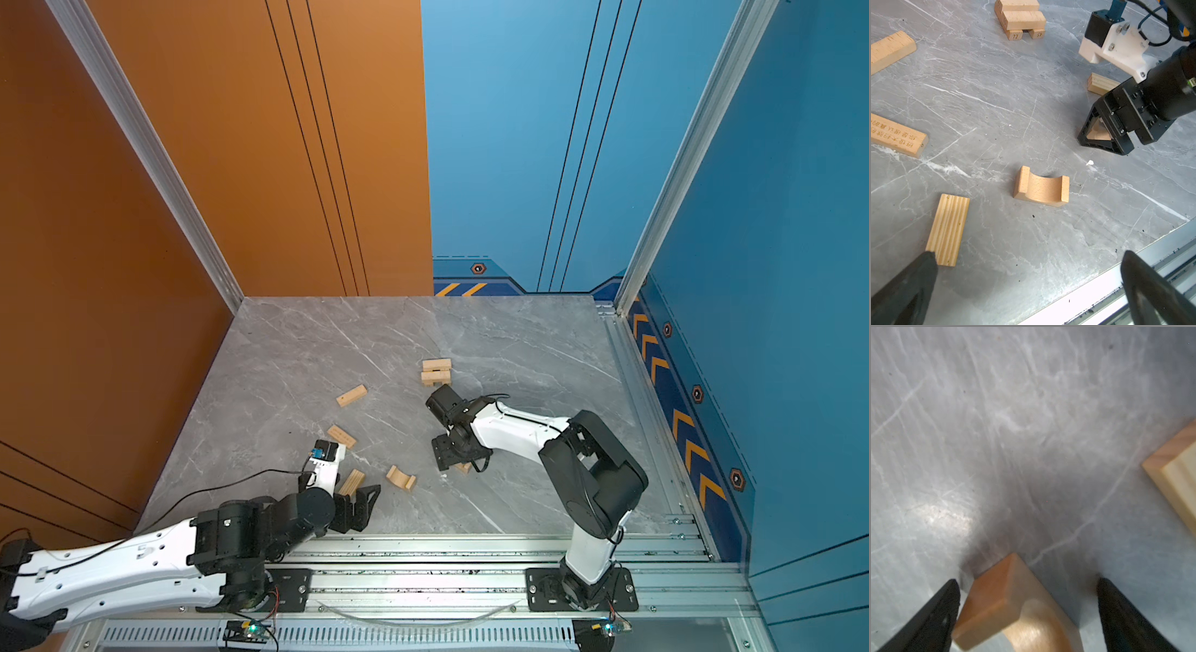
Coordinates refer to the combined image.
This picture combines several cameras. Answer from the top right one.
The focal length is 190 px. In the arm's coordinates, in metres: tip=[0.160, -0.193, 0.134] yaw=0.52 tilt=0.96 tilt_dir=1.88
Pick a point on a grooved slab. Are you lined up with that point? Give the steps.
Grooved slab: pixel (948, 229)
Where the gripper would land, going straight down: (992, 258)
Gap right in the image ≈ -0.046 m
Gap up in the image ≈ 0.024 m
Image right, in the arm's axes = (cos(yaw), sin(yaw)) = (cos(0.52), sin(0.52)) = (0.868, 0.497)
Image up, in the arm's axes = (-sin(yaw), cos(yaw)) = (-0.497, 0.868)
Move = gap right * image right + gap up * image up = -0.046 * (0.868, 0.497) + 0.024 * (-0.497, 0.868) = (-0.052, -0.002) m
Target = tip + move = (0.160, -0.193) + (-0.052, -0.002) = (0.108, -0.195) m
Distance to move = sqrt((-0.052)^2 + (-0.002)^2) = 0.052 m
Lined up (within 0.02 m)? 0.052 >= 0.02, so no
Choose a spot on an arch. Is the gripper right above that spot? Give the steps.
Arch: pixel (1041, 187)
Where the gripper would land, going straight down: (992, 258)
Gap right in the image ≈ 0.053 m
Gap up in the image ≈ 0.072 m
Image right, in the arm's axes = (cos(yaw), sin(yaw)) = (cos(0.52), sin(0.52)) = (0.868, 0.497)
Image up, in the arm's axes = (-sin(yaw), cos(yaw)) = (-0.497, 0.868)
Move = gap right * image right + gap up * image up = 0.053 * (0.868, 0.497) + 0.072 * (-0.497, 0.868) = (0.010, 0.089) m
Target = tip + move = (0.160, -0.193) + (0.010, 0.089) = (0.170, -0.104) m
Distance to move = sqrt(0.010^2 + 0.089^2) = 0.090 m
Lined up (within 0.02 m)? 0.090 >= 0.02, so no
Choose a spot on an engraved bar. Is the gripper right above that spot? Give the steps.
Engraved bar: pixel (886, 133)
Where the gripper would land, going straight down: (992, 258)
Gap right in the image ≈ -0.124 m
Gap up in the image ≈ 0.114 m
Image right, in the arm's axes = (cos(yaw), sin(yaw)) = (cos(0.52), sin(0.52)) = (0.868, 0.497)
Image up, in the arm's axes = (-sin(yaw), cos(yaw)) = (-0.497, 0.868)
Move = gap right * image right + gap up * image up = -0.124 * (0.868, 0.497) + 0.114 * (-0.497, 0.868) = (-0.164, 0.037) m
Target = tip + move = (0.160, -0.193) + (-0.164, 0.037) = (-0.004, -0.156) m
Distance to move = sqrt((-0.164)^2 + 0.037^2) = 0.168 m
Lined up (within 0.02 m)? 0.168 >= 0.02, so no
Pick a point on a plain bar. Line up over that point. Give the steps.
Plain bar: pixel (882, 53)
Where the gripper would land, going straight down: (992, 258)
Gap right in the image ≈ -0.157 m
Gap up in the image ≈ 0.218 m
Image right, in the arm's axes = (cos(yaw), sin(yaw)) = (cos(0.52), sin(0.52)) = (0.868, 0.497)
Image up, in the arm's axes = (-sin(yaw), cos(yaw)) = (-0.497, 0.868)
Move = gap right * image right + gap up * image up = -0.157 * (0.868, 0.497) + 0.218 * (-0.497, 0.868) = (-0.245, 0.111) m
Target = tip + move = (0.160, -0.193) + (-0.245, 0.111) = (-0.085, -0.082) m
Distance to move = sqrt((-0.245)^2 + 0.111^2) = 0.269 m
Already lined up (within 0.02 m)? 0.269 >= 0.02, so no
